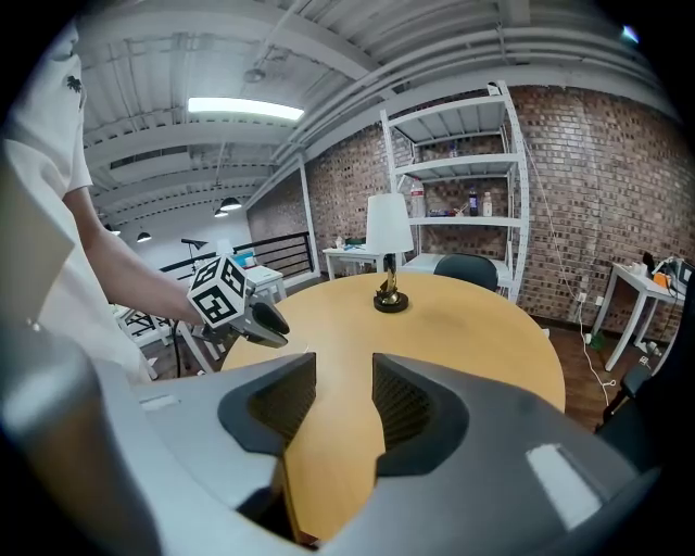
depth at point (251, 336) - 0.25 m
point (210, 205) depth from viewpoint - 4.54 m
point (230, 203) depth - 3.22 m
direct distance point (230, 203)–point (281, 190) - 1.30 m
nearer of point (490, 358) and point (281, 190) - point (490, 358)
